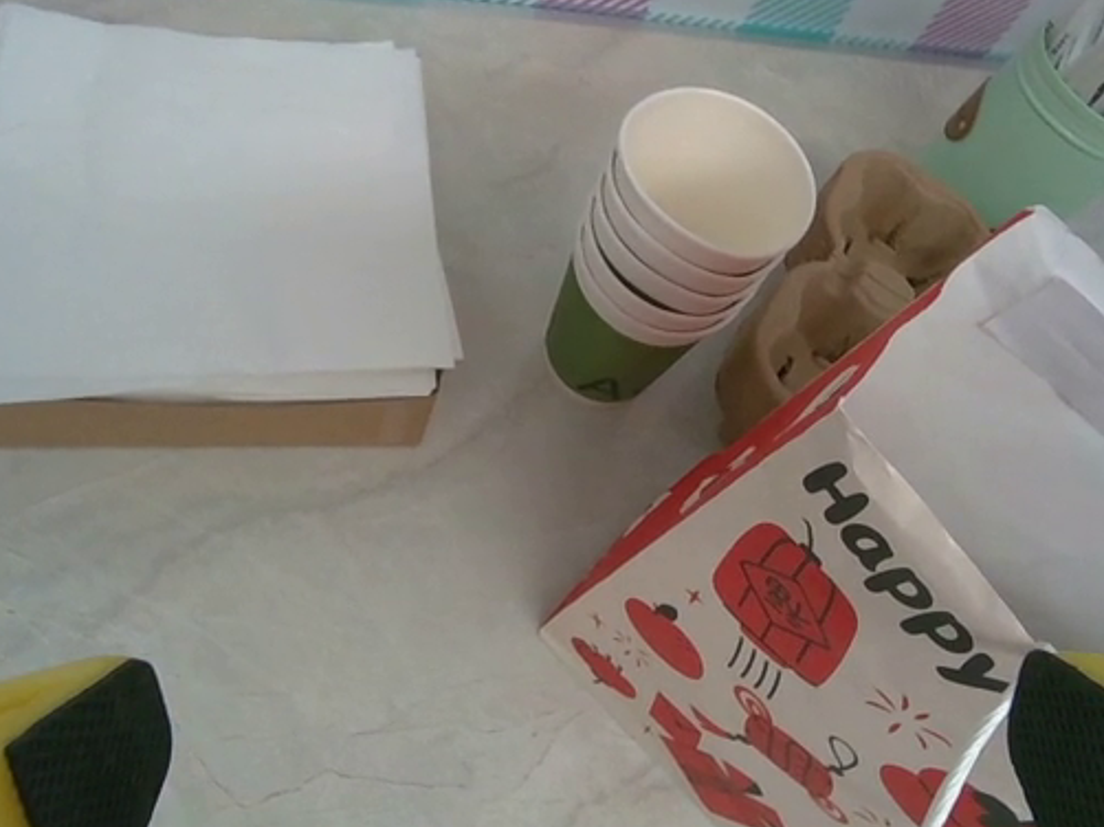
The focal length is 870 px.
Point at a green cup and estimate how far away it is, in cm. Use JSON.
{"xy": [1025, 146], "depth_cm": 52.8}
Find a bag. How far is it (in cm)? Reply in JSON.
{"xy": [801, 634], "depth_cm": 25.1}
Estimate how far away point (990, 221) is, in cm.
57.5
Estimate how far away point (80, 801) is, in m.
0.078
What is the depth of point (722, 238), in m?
0.400
